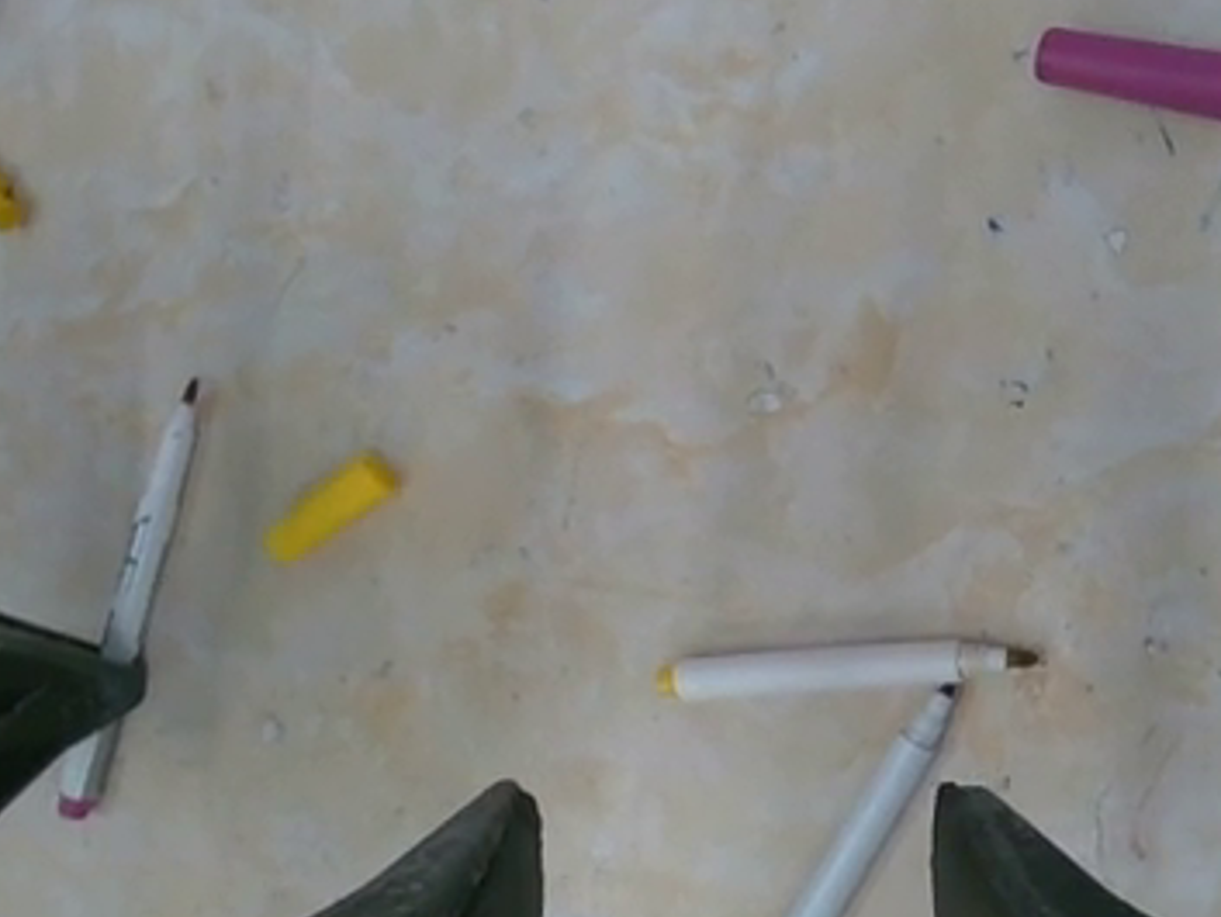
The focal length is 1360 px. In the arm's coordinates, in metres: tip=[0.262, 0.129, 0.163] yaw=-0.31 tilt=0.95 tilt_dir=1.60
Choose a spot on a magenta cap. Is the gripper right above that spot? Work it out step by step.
Magenta cap: at (1157, 74)
Where the gripper would land: (1041, 710)
Error right in the picture ≈ 0.026 m
Error up in the picture ≈ 0.125 m
Picture right, in the arm's axes = (cos(yaw), sin(yaw)) = (cos(-0.31), sin(-0.31)) = (0.952, -0.305)
Picture up, in the arm's axes = (-sin(yaw), cos(yaw)) = (0.305, 0.952)
Move = error right × picture right + error up × picture up = 0.026 × (0.952, -0.305) + 0.125 × (0.305, 0.952) = (0.063, 0.111) m
Target = tip + move = (0.262, 0.129) + (0.063, 0.111) = (0.325, 0.240) m
Length of the move = √(0.063² + 0.111²) = 0.128 m
Lined up (within 0.02 m)? 0.128 ≥ 0.02, so no
